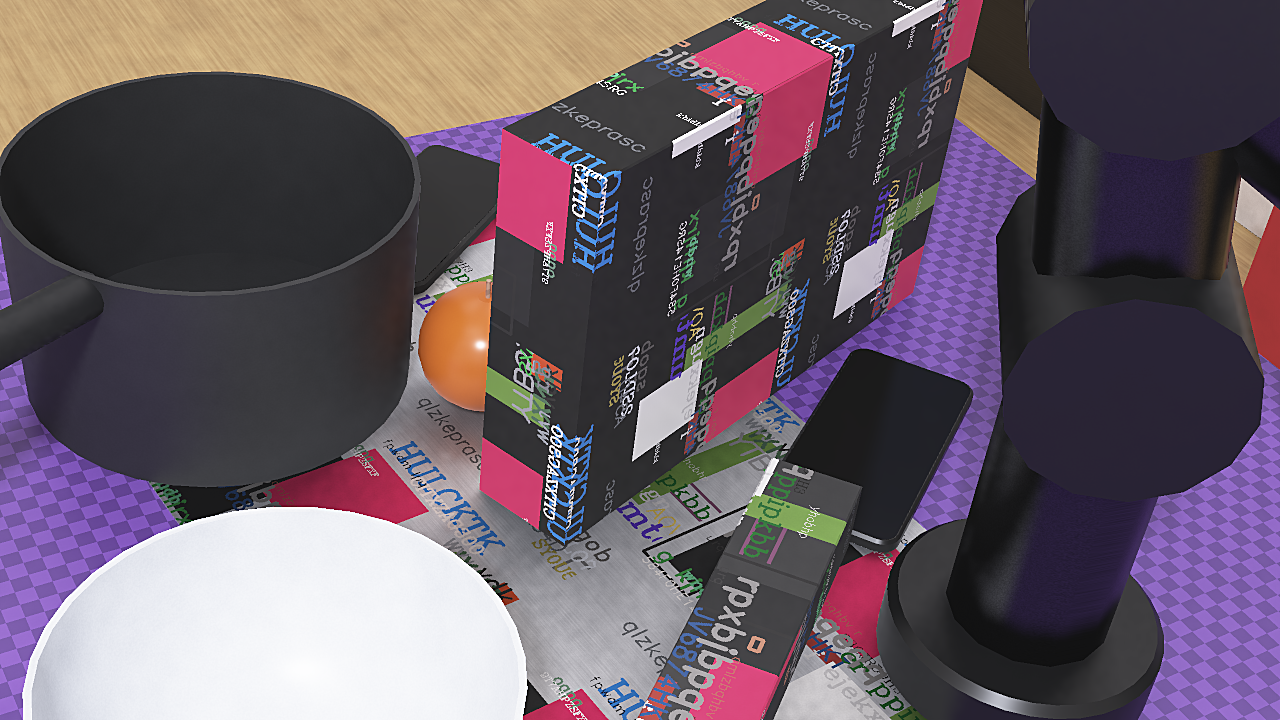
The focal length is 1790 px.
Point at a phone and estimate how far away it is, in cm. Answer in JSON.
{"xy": [882, 438], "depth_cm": 92.2}
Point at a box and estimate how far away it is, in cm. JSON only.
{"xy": [705, 238], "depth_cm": 81.3}
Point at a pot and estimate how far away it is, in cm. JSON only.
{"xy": [210, 225], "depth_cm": 98.7}
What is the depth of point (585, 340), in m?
0.77
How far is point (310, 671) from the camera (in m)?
0.75
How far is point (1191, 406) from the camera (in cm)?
65.8
